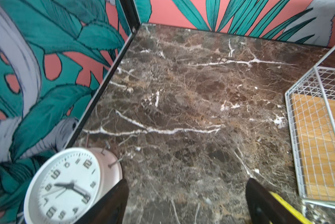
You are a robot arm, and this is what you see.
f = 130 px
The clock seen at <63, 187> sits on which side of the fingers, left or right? left
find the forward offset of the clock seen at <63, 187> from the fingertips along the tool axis about 6.5 centimetres
